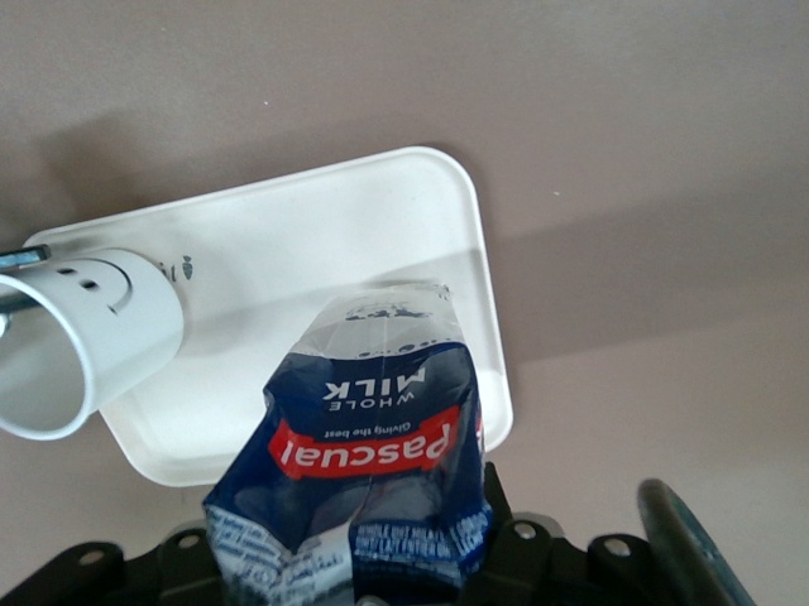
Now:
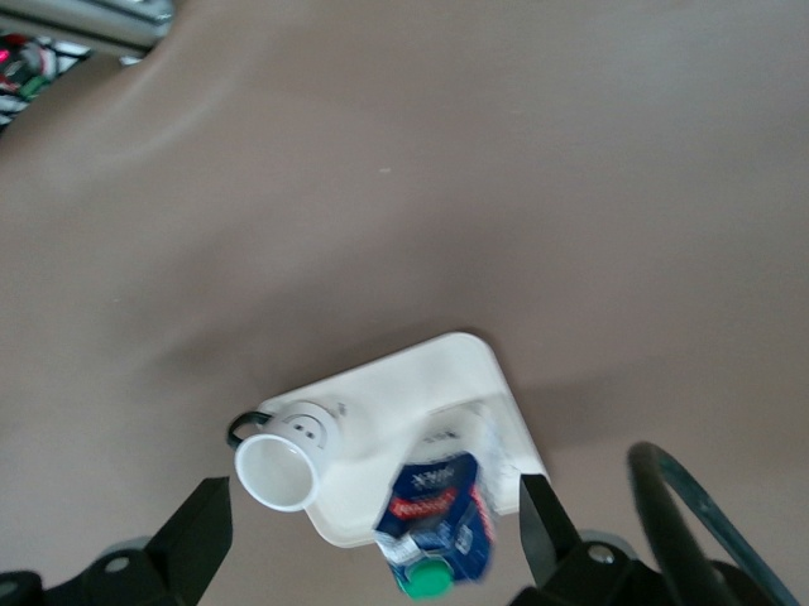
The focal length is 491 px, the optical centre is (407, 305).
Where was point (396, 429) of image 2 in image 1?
[283, 311]
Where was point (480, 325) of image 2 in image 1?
[466, 142]
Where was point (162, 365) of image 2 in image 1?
out of view
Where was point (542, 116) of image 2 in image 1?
out of view
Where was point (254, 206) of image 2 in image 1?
out of view
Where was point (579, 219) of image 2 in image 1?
out of view
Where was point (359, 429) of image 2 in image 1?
[217, 304]
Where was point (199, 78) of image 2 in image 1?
out of view
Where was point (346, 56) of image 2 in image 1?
out of view
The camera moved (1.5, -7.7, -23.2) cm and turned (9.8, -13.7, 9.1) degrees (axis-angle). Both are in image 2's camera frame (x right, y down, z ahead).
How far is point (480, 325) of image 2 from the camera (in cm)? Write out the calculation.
In image 1: (466, 142)
Lens distortion: small
Without the rotation = (466, 142) rotated by (-9.8, 13.7, -9.1) degrees = (564, 208)
Parallax in y = 208 - 325 = -117 px
Pixels from centre = 208 - 305 = -97 px
Depth = (focal length · move down - pixels from centre · move ahead) / parallax = (491 · (-7.7) - (-97) · (-23.2)) / (-117) = (-3780.7 - 2250.4) / (-117) = -6031.1 / (-117) = 51.5 cm
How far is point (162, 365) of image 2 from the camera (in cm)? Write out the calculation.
In image 1: out of view, so can't triangulate
Depth by eye ≈ 63.6 cm
